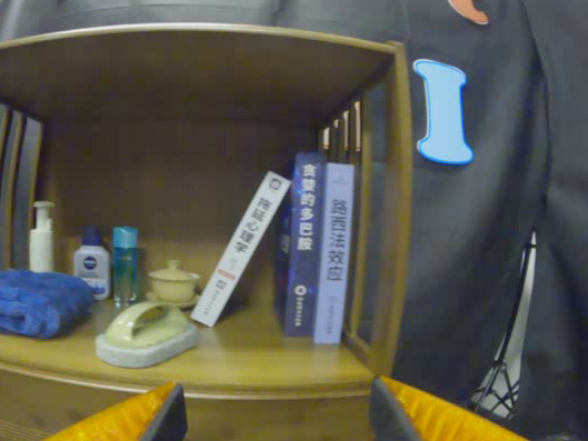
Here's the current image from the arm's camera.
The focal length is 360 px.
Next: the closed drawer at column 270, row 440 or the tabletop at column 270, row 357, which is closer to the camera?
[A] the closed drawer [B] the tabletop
A
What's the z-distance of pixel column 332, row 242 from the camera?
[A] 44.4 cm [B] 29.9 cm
A
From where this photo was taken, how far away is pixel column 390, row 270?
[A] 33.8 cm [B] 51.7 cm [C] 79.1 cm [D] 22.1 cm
A
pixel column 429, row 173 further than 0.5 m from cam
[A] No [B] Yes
B
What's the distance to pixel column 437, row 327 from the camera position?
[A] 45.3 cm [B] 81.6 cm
B
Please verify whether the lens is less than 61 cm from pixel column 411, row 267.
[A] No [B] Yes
A
